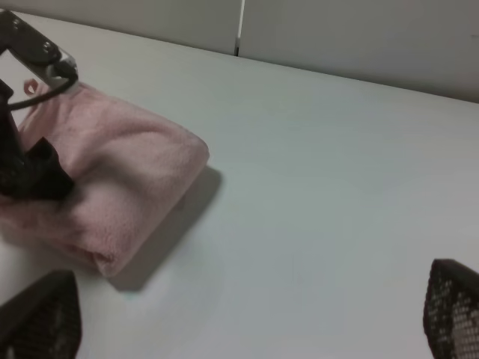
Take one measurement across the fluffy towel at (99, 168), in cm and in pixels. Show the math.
Physical size ≈ 15.7 cm
Opposite edges: (60, 248), (132, 105)
Size in pixels = √((132 − 60)² + (248 − 105)²) = 160 px
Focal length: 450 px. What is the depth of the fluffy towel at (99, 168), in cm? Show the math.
Depth = focal length × physical size ÷ size in pixels = 450 × 15.7 ÷ 160 = 44.2 cm
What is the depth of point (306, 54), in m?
0.683
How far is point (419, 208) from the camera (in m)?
0.517
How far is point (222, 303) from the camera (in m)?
0.406
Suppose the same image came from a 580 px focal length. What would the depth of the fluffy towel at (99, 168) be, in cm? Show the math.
Depth = focal length × physical size ÷ size in pixels = 580 × 15.7 ÷ 160 = 56.9 cm
